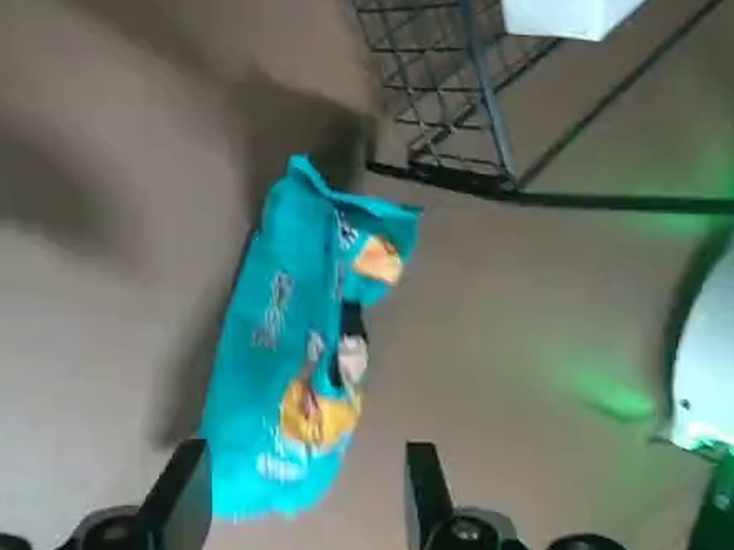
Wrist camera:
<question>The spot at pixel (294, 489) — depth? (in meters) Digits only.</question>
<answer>0.206</answer>
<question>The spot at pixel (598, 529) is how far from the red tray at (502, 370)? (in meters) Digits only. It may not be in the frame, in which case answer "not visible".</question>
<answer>not visible</answer>
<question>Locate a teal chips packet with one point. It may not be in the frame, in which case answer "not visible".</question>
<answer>(302, 340)</answer>
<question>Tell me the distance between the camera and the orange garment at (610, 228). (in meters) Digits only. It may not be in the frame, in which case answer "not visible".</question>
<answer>not visible</answer>
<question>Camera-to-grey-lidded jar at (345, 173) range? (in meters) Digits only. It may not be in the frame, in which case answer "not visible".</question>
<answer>not visible</answer>
